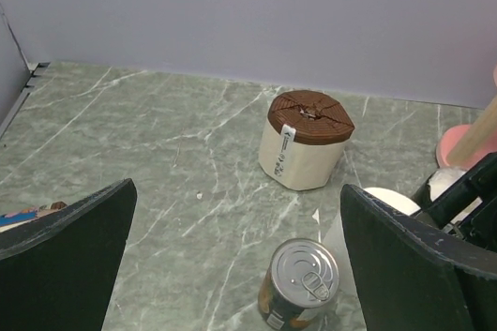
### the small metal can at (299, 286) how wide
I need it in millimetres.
70 mm

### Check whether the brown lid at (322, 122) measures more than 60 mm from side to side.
yes

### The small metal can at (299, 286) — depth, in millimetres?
372 mm

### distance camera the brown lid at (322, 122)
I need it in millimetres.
514 mm

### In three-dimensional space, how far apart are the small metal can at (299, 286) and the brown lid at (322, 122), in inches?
9.1 in

